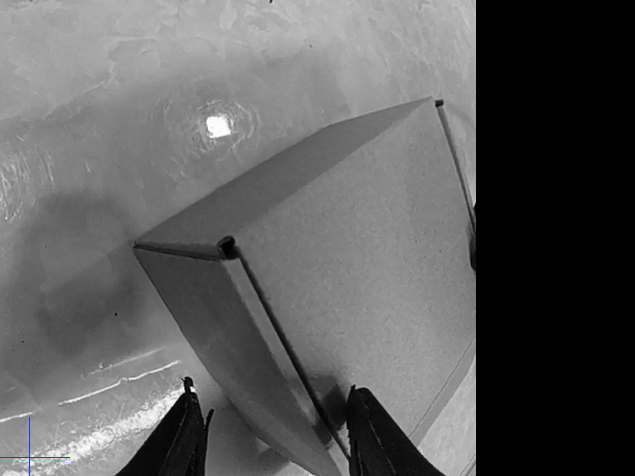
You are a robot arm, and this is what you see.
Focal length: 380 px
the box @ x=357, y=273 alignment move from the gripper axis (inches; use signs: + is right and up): (+0.9, +1.2)
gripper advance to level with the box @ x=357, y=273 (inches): 0.8
